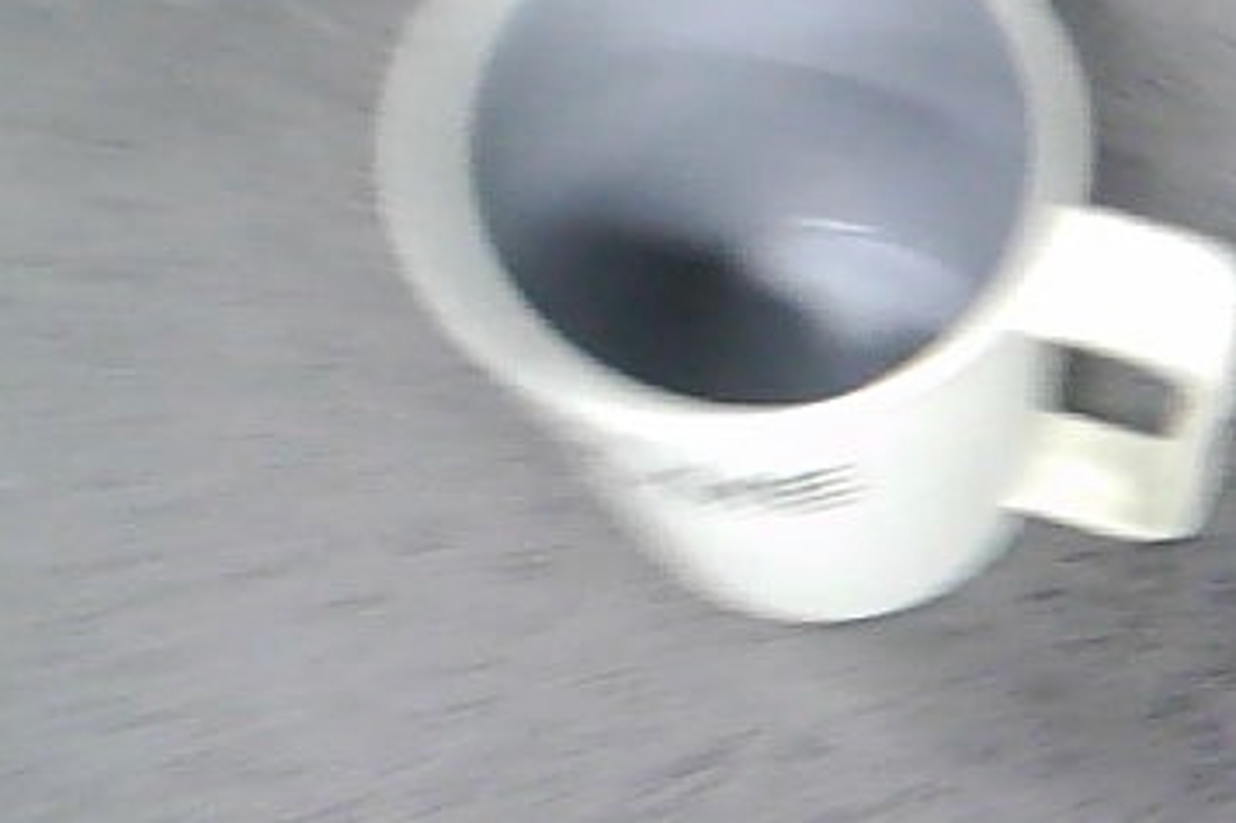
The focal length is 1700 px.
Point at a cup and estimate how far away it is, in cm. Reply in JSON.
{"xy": [734, 130], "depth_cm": 28.2}
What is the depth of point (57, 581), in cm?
31.5
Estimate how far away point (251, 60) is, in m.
0.34
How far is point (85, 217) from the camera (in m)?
0.34
